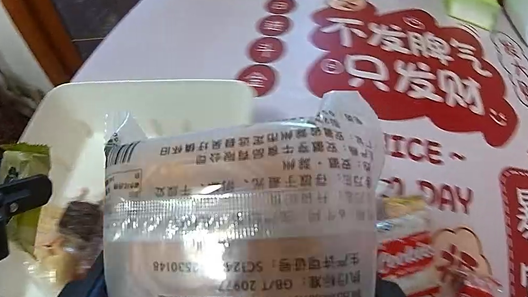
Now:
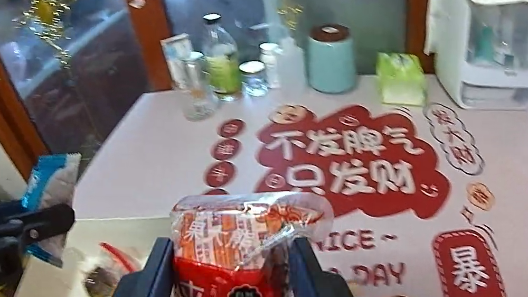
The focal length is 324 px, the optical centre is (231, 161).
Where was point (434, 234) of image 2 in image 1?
[502, 167]
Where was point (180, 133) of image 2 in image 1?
[220, 5]
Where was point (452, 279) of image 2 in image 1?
[516, 223]
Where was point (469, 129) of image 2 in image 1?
out of view
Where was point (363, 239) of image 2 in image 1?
[430, 152]
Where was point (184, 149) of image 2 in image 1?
[223, 21]
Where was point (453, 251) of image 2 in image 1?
[519, 191]
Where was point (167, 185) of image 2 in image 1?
[200, 56]
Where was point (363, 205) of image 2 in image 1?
[430, 113]
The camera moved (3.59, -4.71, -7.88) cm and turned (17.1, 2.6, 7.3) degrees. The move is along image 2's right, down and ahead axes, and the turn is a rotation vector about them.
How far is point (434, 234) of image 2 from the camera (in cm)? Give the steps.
Same point in image 1: (502, 167)
Lens distortion: too large to triangulate
Depth ~ 36.6 cm
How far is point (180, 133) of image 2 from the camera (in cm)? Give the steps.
Same point in image 1: (220, 5)
Lens distortion: too large to triangulate
Depth ~ 66.3 cm
